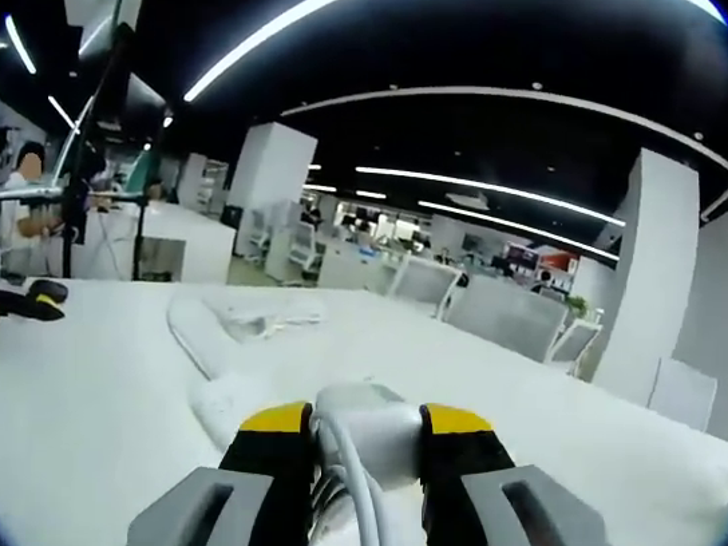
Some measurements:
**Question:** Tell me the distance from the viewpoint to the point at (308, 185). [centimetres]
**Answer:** 539.1 centimetres

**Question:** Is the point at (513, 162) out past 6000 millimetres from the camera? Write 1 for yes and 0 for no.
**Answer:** 0

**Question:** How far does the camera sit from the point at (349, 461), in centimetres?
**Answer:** 7.5 centimetres

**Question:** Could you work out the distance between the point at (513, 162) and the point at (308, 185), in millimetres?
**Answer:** 3782 millimetres

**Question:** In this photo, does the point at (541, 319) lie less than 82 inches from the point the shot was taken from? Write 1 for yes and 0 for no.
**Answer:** 1

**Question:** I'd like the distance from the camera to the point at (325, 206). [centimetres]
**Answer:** 523.8 centimetres

